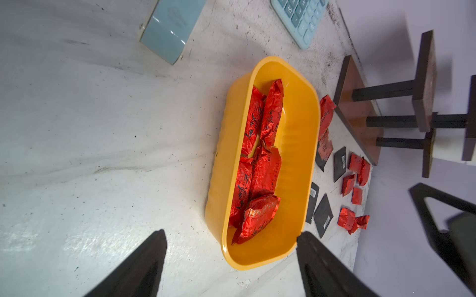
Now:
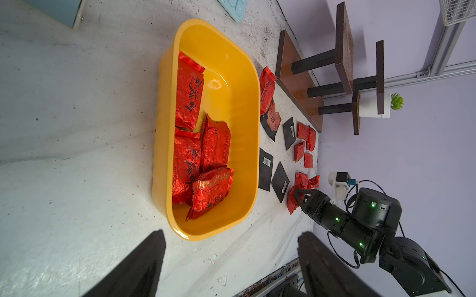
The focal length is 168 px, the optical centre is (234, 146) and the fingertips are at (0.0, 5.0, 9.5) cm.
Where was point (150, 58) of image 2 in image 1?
[222, 86]
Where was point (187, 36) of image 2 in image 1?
[261, 70]
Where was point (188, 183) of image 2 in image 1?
[237, 207]
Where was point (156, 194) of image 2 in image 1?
[209, 212]
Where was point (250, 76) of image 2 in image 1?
[311, 107]
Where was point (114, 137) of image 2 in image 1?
[184, 155]
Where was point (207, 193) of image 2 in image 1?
[255, 222]
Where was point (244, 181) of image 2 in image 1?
[290, 212]
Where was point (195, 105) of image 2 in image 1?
[253, 133]
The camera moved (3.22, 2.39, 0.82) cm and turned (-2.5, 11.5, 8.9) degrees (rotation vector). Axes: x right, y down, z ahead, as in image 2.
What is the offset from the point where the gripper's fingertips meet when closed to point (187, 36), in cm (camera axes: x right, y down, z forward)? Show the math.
In image 1: (261, 70)
Lens distortion: small, but non-square pixels can throw off triangulation
Estimated depth ≈ 20.7 cm
Right of the camera ≈ -5.8 cm
Down from the camera ≈ -12.8 cm
From the fingertips = (right, down, depth) - fingertips = (-5.8, -12.8, 20.7) - (0.0, 5.0, 9.5) = (-5.8, -17.8, 11.2) cm
Would closing now pinch that exact spot? no
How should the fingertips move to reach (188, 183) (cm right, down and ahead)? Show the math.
In image 1: (237, 207)
Lens distortion: small
Corrected for the turn = (237, 207) rotated by (2.5, -11.5, -8.9) degrees = (212, 201)
Parallax in x = 212 - 188 = 24 px
Pixels from centre = 212 - 234 = -22 px
Depth = (focal length × move right - pixels from centre × move ahead) / parallax = (168 × 3.22 - (-22) × 0.82) / 24 = (540.96 - (-18.04)) / 24 = 559 / 24 = 23.3 cm
Right of the camera ≈ -6.4 cm
Down from the camera ≈ 4.8 cm
From the fingertips = (right, down, depth) - fingertips = (-6.4, 4.8, 23.3) - (0.0, 5.0, 9.5) = (-6.4, -0.2, 13.8) cm
Would closing now pinch that exact spot? no
